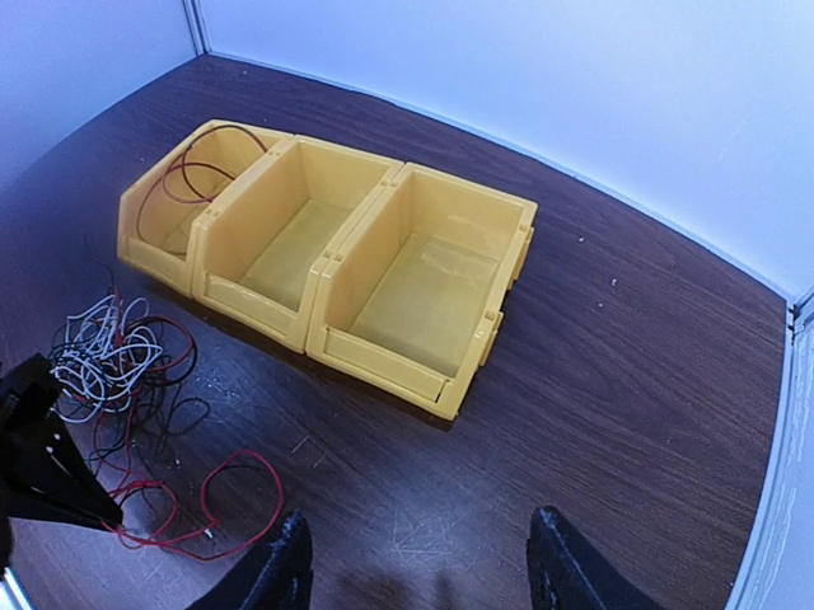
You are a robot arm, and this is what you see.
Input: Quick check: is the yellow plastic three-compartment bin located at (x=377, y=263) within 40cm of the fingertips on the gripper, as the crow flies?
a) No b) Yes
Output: b)
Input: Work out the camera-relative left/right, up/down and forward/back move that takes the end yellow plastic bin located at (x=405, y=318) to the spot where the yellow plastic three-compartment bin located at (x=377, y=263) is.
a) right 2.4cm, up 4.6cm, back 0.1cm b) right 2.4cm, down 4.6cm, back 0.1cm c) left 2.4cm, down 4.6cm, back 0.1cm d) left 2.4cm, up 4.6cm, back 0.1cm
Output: d)
